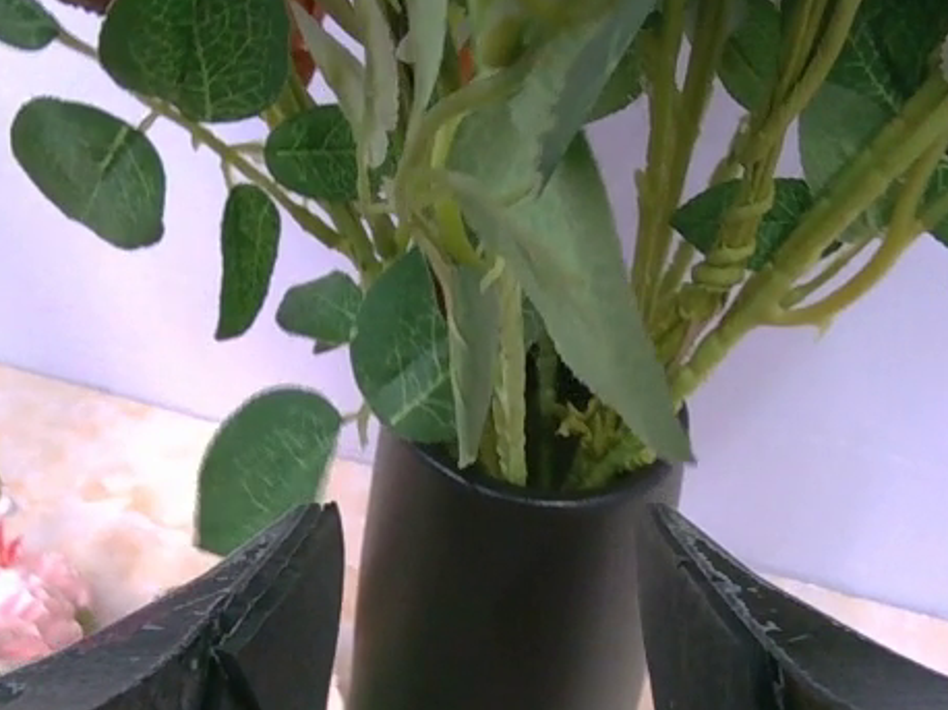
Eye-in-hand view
- When the black vase seen at x=497, y=675 is pulled away from the long green flower stem seen at x=942, y=104, which side of the black vase seen at x=497, y=675 goes last, right or left?
- right
- In this photo, which way should my eyes move to go from the long green flower stem seen at x=942, y=104 to the black vase seen at x=497, y=675, right or left?
- left
- Suppose a laser rangefinder on the camera measures both. Which reflection returns sooner, the long green flower stem seen at x=942, y=104 or the black vase seen at x=497, y=675?
- the long green flower stem
